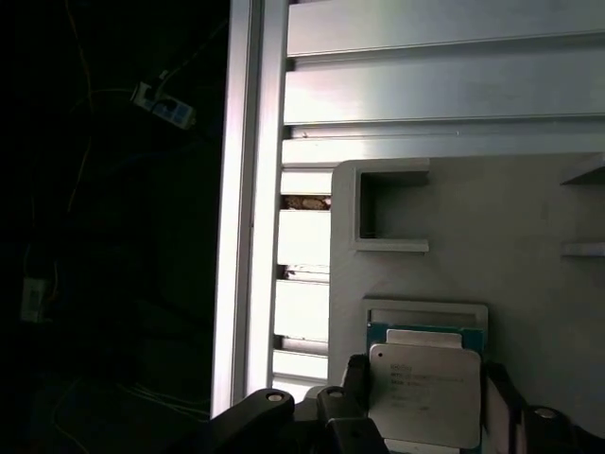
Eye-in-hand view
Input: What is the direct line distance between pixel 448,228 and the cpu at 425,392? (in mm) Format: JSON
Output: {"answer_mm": 78}
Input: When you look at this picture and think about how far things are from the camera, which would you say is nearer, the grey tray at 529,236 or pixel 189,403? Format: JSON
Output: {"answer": "grey tray at 529,236"}
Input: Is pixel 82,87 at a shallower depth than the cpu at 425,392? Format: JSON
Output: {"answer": false}
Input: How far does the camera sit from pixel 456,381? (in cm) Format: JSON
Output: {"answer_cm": 13.6}
